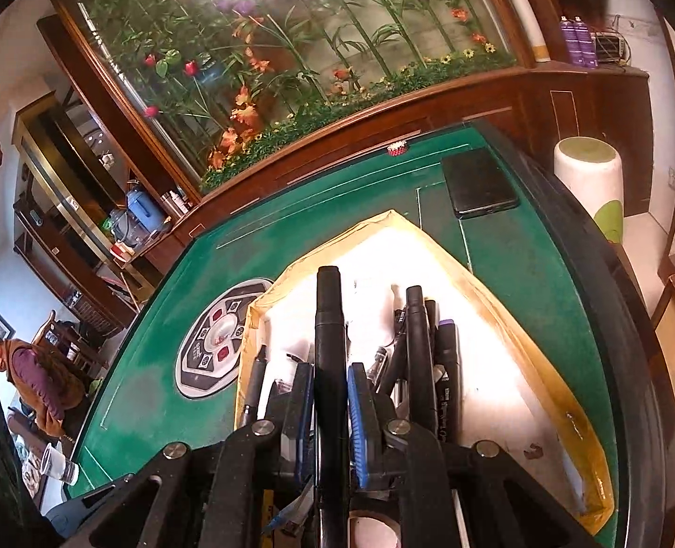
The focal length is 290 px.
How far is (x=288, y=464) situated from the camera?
6.5cm

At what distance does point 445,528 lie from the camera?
3.8 cm

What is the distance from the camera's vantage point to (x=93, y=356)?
2365 millimetres

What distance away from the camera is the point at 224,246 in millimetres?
611

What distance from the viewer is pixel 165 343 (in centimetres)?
43.0

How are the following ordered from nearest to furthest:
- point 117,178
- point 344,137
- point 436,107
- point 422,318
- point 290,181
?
point 422,318 < point 436,107 < point 344,137 < point 290,181 < point 117,178

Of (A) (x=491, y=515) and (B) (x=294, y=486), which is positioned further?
(B) (x=294, y=486)

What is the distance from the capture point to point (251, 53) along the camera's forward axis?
962mm

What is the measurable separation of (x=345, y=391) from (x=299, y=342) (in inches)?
4.99

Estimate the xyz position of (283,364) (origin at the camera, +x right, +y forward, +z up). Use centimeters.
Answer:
(-4.2, 21.7, -7.1)

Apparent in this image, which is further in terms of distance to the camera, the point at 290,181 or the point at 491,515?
the point at 290,181

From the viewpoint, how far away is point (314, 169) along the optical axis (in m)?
1.271

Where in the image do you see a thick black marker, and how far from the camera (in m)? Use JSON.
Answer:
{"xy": [329, 326], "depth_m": 0.133}

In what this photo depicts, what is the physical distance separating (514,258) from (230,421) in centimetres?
30.2

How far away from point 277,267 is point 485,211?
282 millimetres

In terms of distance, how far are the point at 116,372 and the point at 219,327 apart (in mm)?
361

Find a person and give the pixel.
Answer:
(36, 378)

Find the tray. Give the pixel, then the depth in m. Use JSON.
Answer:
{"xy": [511, 401], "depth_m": 0.135}

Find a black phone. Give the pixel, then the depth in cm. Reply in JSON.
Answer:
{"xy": [478, 185], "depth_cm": 30.3}

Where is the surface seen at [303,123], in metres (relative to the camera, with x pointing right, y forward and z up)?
(-0.153, 1.199, 0.697)

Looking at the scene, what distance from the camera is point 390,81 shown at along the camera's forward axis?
39.22 inches
